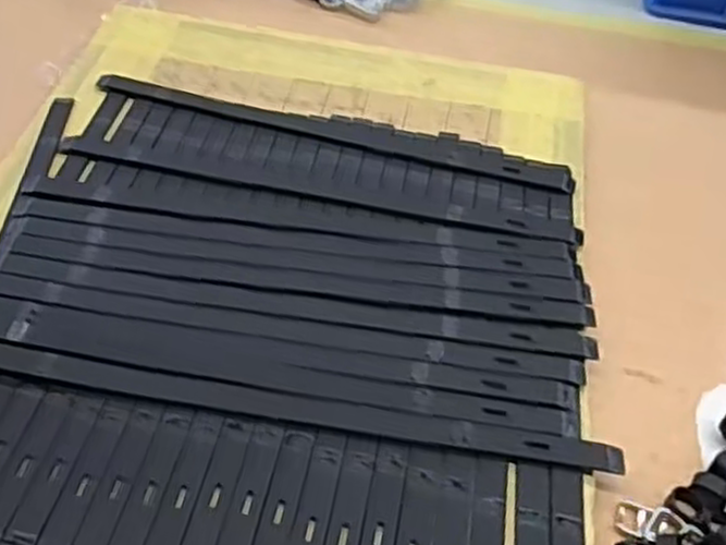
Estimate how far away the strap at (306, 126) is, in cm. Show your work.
Edges: (99, 78), (572, 176)
Physical span ≈ 35.5 cm
Span in the image = √((572 − 99)² + (176 − 78)²) = 483 px
Focal length ≈ 810 px
Distance = focal length × physical span / span in the image = 810 × 35.5 / 483 = 59.5 cm
